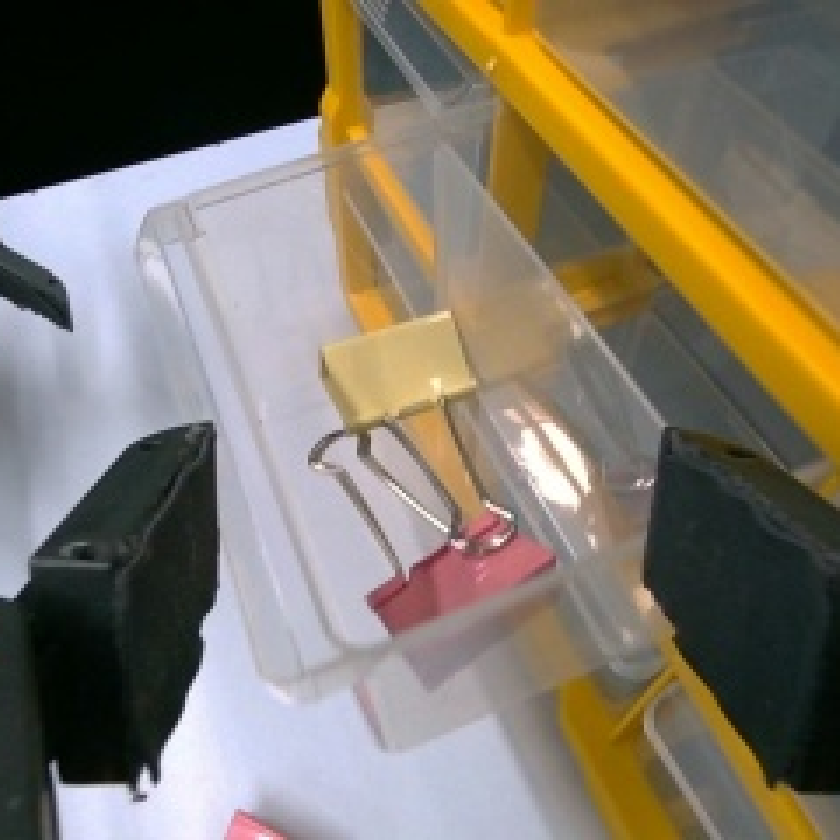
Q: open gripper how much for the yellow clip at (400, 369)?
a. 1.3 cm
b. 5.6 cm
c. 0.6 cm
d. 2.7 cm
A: d. 2.7 cm
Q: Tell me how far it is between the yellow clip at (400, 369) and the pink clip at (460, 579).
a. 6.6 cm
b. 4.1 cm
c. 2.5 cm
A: a. 6.6 cm
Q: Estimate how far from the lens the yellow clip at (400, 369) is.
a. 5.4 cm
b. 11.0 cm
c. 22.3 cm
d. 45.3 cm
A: c. 22.3 cm
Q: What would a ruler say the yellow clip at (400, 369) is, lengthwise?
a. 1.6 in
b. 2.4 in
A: a. 1.6 in
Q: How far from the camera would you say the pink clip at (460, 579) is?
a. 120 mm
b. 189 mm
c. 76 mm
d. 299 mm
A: b. 189 mm
